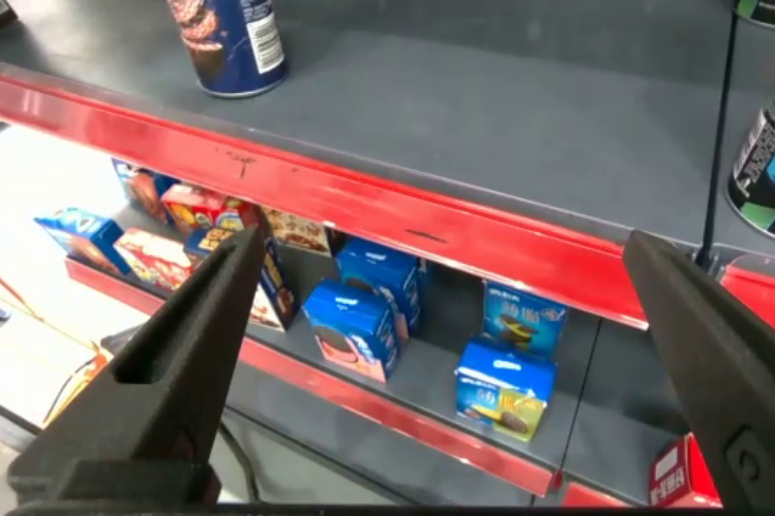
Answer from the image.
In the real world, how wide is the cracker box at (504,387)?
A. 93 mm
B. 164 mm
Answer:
A. 93 mm
